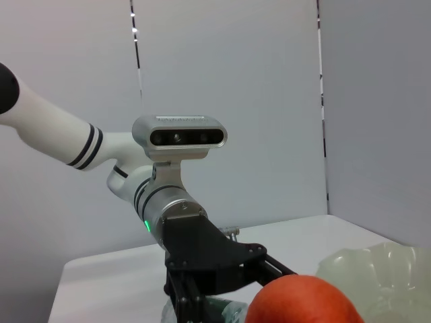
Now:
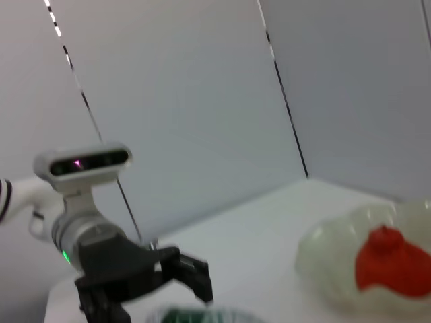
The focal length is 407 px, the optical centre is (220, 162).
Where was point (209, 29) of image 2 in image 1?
[269, 55]
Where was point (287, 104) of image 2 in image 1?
[325, 141]
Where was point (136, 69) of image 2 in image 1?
[195, 76]
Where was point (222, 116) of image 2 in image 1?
[262, 137]
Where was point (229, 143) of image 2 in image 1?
[262, 164]
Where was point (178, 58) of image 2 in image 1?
[235, 75]
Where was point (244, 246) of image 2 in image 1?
hidden
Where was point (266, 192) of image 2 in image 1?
[286, 219]
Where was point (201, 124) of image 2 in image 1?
[241, 140]
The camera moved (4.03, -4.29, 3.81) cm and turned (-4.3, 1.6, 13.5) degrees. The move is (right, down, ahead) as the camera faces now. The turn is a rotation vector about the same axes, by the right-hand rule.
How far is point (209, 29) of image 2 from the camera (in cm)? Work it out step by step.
Same point in image 1: (269, 55)
Lens distortion: small
Corrected for the turn = (269, 55) rotated by (4.3, -1.6, -13.5) degrees = (228, 15)
Disparity in x = 228 - 209 = 19 px
Pixels from centre = 228 - 220 = 8 px
Depth = (focal length · move right - pixels from centre · move ahead) / disparity = (407 · 4.03 - 8 · 3.81) / 19 = (1640.21 - 30.48) / 19 = 1609.73 / 19 = 84.7 cm
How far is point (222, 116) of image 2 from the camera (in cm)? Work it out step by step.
Same point in image 1: (262, 137)
Lens distortion: small
Corrected for the turn = (262, 137) rotated by (4.3, -1.6, -13.5) degrees = (240, 99)
Disparity in x = 240 - 222 = 18 px
Pixels from centre = 240 - 220 = 20 px
Depth = (focal length · move right - pixels from centre · move ahead) / disparity = (407 · 4.03 - 20 · 3.81) / 18 = (1640.21 - 76.2) / 18 = 1564.01 / 18 = 86.9 cm
